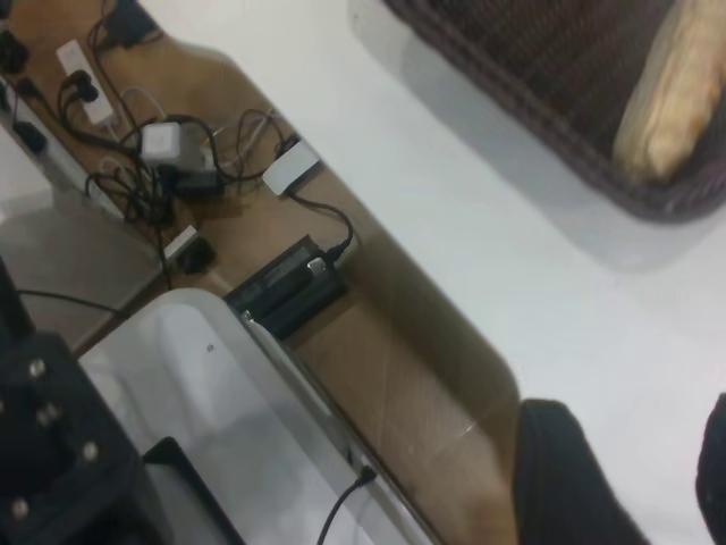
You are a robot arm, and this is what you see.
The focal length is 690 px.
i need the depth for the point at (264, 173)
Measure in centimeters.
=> It's 146.0 cm away.
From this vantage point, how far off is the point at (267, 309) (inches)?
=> The point at (267, 309) sits about 52.5 in away.
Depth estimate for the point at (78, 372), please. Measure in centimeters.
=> Close to 33.0 cm.
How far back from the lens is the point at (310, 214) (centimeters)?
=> Roughly 143.2 cm from the viewpoint.
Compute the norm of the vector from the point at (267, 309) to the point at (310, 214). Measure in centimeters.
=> About 23.0 cm, straight-line.
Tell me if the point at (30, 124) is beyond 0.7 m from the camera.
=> yes
